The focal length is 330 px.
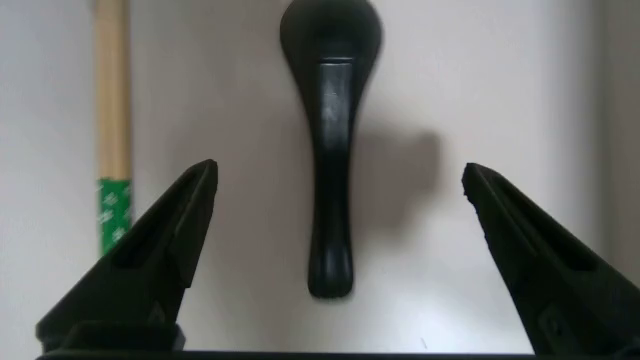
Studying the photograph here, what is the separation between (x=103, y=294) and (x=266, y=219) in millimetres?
93

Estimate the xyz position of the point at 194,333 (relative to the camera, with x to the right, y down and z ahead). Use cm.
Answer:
(-6.2, 7.7, 16.2)

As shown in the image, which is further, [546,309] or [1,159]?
[1,159]

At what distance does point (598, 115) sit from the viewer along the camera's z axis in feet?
0.52

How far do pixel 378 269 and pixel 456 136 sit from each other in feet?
0.25

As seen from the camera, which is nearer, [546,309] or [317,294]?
[546,309]

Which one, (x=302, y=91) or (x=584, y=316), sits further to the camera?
(x=302, y=91)

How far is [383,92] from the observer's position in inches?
6.18

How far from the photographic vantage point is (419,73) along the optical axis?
0.511 ft

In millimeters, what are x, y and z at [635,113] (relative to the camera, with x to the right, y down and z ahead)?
(144, -30, 146)

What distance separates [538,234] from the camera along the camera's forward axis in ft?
0.28

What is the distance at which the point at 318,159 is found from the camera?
15.1 centimetres

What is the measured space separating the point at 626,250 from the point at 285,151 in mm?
171

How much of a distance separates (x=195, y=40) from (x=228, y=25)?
0.67 inches

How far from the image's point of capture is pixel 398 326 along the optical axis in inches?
6.53

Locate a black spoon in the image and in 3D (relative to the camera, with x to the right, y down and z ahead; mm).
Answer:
[330, 150], at (5, -13, 149)

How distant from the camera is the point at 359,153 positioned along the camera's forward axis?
6.25 inches

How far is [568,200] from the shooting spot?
0.16 metres
